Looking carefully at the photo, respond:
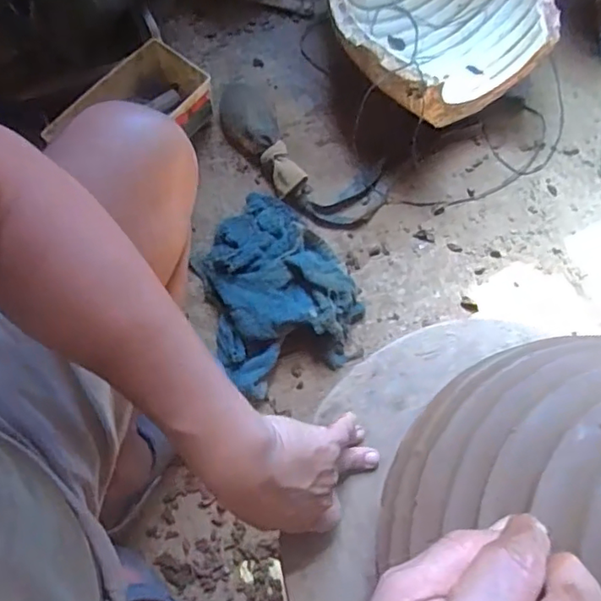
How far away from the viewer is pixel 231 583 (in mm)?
718

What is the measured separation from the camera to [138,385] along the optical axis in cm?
35.4

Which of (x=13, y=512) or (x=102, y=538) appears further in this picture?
(x=102, y=538)

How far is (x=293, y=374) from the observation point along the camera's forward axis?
0.815 metres

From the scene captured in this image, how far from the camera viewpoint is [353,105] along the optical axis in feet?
3.025

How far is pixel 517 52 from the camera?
34.73 inches

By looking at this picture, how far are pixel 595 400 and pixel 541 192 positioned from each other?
2.331 ft

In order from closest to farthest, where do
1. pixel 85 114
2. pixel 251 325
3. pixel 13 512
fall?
pixel 13 512 < pixel 85 114 < pixel 251 325

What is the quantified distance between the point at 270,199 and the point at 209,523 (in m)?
0.469

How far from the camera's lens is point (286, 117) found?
941mm

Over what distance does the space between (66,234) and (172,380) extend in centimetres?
11.0

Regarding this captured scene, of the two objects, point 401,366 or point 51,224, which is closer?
point 51,224

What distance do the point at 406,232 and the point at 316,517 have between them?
54.6 centimetres

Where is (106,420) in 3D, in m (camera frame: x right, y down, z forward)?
(-0.169, 0.104, 0.484)

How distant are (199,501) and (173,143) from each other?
48.8 centimetres

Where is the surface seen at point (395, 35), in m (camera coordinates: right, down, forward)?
(0.158, -0.447, 0.971)

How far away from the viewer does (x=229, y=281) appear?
785mm

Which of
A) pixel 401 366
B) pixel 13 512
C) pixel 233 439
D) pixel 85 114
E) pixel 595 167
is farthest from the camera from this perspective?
pixel 595 167

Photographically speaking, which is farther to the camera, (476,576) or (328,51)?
(328,51)

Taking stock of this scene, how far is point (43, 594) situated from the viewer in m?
0.312

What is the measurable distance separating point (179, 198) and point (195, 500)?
0.452 metres

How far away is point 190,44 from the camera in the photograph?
0.936m

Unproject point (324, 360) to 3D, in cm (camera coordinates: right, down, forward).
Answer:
(3.3, 8.6, 81.6)
